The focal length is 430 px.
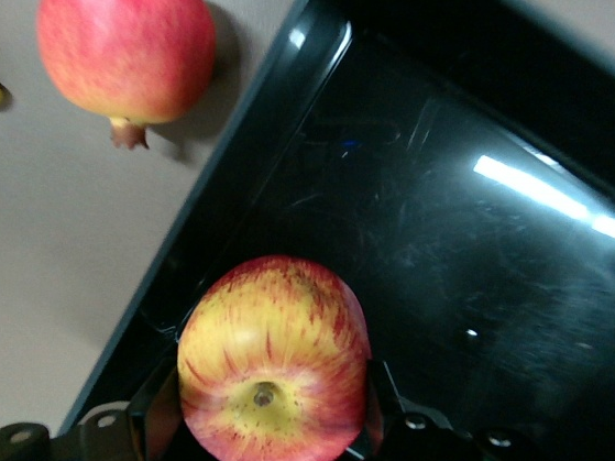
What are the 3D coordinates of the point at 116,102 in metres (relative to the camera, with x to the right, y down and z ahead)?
(-0.082, -0.055, 0.180)

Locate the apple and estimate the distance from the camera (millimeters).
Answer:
(273, 363), 129 millimeters

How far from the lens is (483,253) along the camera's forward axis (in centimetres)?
23.7

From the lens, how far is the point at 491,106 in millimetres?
217

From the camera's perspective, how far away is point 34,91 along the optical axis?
24.8 centimetres

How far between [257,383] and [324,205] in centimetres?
12.5

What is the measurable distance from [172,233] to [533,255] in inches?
7.53

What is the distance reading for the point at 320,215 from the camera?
0.242m

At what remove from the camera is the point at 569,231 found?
22.9 cm

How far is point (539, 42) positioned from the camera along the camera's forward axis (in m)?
0.133

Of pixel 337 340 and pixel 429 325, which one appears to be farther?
pixel 429 325

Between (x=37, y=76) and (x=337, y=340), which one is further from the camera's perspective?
(x=37, y=76)

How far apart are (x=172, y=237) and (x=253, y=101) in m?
0.054

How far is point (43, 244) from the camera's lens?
271 mm

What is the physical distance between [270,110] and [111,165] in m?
0.135

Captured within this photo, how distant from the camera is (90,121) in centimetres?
24.8

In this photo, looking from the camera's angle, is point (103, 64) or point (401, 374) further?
point (401, 374)

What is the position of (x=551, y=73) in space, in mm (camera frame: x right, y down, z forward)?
(84, -54, 147)
